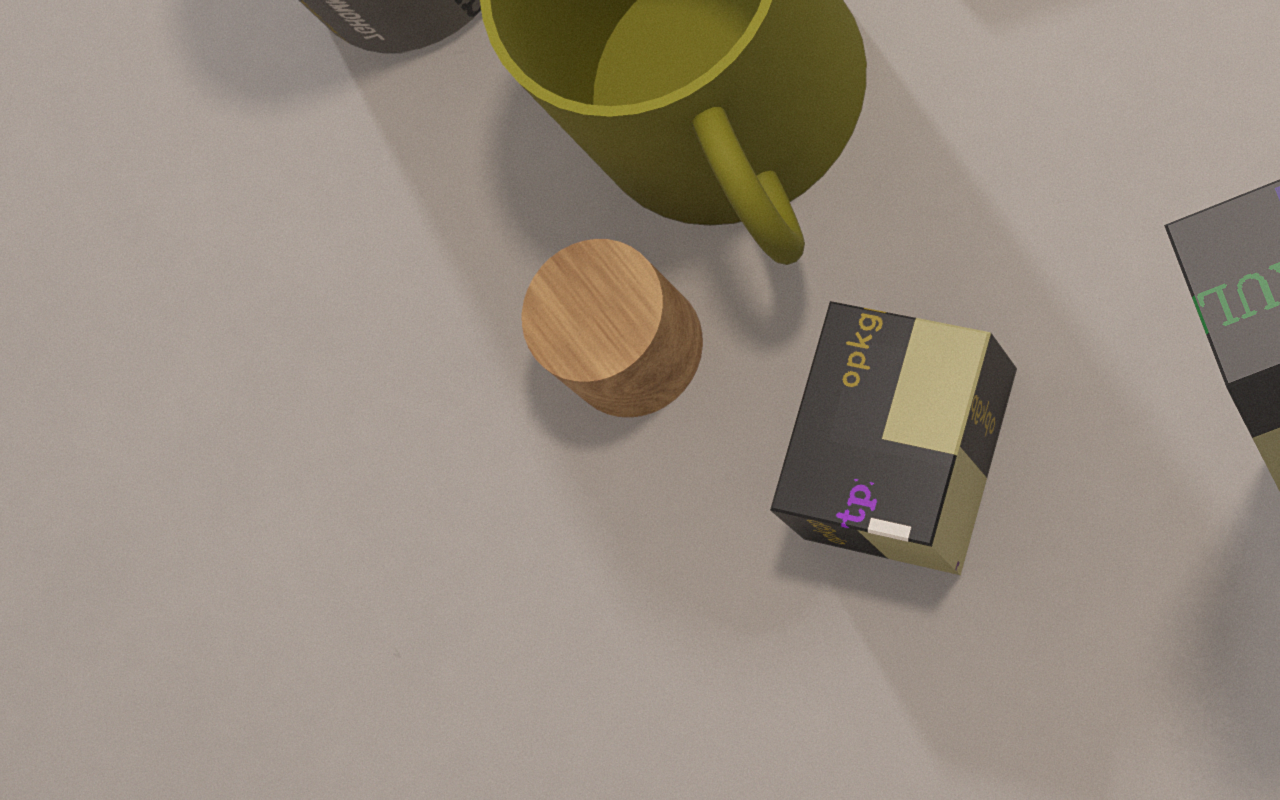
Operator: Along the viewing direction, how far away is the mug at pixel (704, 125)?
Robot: ~82.7 centimeters
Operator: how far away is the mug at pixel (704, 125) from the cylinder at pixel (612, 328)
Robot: ~7.2 centimeters
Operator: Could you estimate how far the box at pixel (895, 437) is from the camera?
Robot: ~83.0 centimeters
